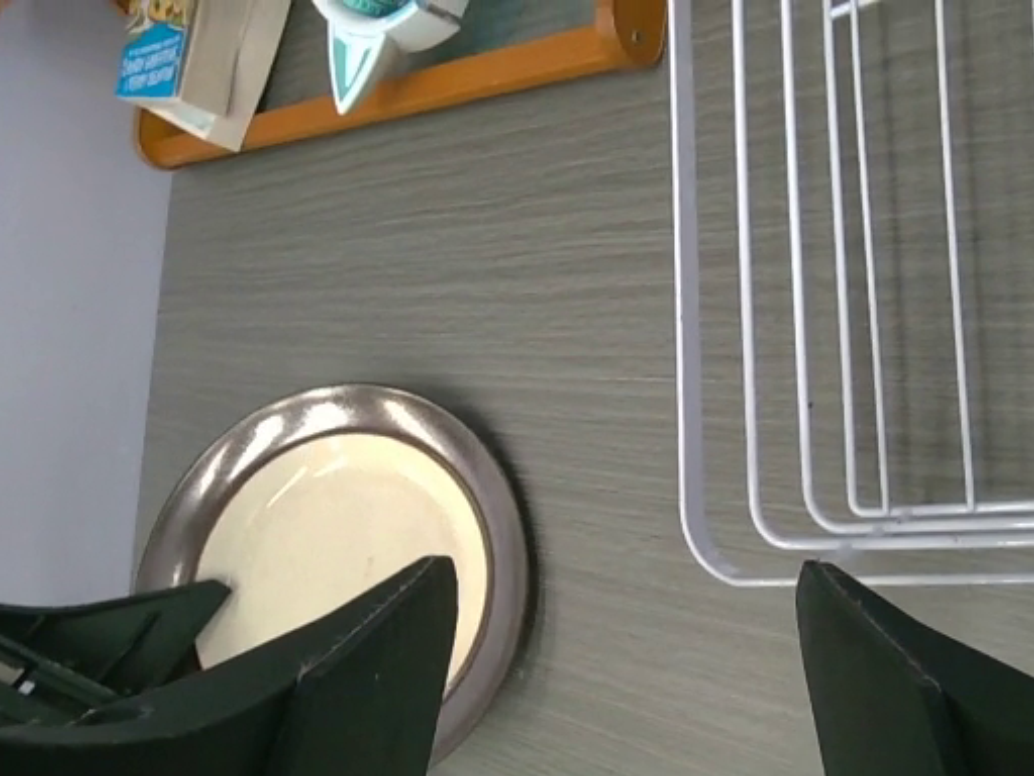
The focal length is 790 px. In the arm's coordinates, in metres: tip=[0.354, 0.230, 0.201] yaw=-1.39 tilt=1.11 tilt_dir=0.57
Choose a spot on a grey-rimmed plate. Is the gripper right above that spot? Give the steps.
Grey-rimmed plate: pixel (348, 409)
Going straight down, the gripper lands at: (919, 575)
Gap right in the picture ≈ -0.308 m
Gap up in the picture ≈ 0.091 m
Picture right, in the arm's axes = (cos(yaw), sin(yaw)) = (cos(-1.39), sin(-1.39)) = (0.180, -0.984)
Picture up, in the arm's axes = (-sin(yaw), cos(yaw)) = (0.984, 0.180)
Move = gap right · picture right + gap up · picture up = -0.308 · (0.180, -0.984) + 0.091 · (0.984, 0.180) = (0.034, 0.319) m
New position = tip + move = (0.354, 0.230) + (0.034, 0.319) = (0.388, 0.549) m
Length of the move = √(0.034² + 0.319²) = 0.321 m
Lined up (within 0.02 m)? 0.321 ≥ 0.02, so no
